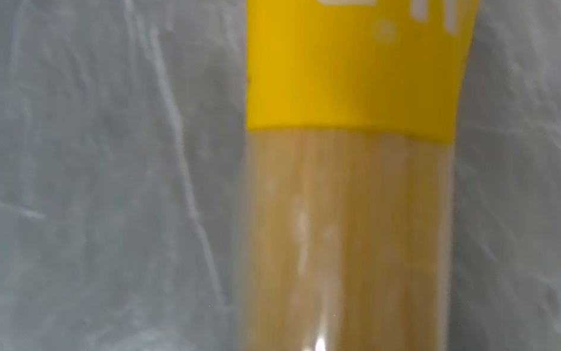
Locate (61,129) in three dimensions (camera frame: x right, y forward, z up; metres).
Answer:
(-0.061, 0.125, 0.014)

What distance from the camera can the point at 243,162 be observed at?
116 mm

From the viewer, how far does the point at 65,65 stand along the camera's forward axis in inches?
5.00

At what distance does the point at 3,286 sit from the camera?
12.4 cm

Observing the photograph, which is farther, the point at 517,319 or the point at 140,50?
the point at 140,50

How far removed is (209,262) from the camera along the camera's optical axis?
0.115 metres

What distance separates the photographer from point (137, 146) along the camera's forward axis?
12.1 centimetres

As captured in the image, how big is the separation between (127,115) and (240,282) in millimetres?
55

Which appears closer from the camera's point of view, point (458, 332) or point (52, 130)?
point (458, 332)

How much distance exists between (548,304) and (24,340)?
0.137 meters

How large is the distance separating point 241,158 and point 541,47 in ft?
0.308

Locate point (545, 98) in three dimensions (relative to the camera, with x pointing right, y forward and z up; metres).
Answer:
(0.077, 0.104, 0.020)

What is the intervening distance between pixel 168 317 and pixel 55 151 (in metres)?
0.054

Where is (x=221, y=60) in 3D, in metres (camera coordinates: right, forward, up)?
(-0.017, 0.119, 0.032)

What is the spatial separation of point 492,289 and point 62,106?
0.130 metres

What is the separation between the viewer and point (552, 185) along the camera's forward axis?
102 millimetres

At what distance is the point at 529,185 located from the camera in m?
0.103

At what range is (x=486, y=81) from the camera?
0.107 m

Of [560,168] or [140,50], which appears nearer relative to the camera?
[560,168]

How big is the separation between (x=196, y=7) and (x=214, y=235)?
0.208 feet

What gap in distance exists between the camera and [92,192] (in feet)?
0.401
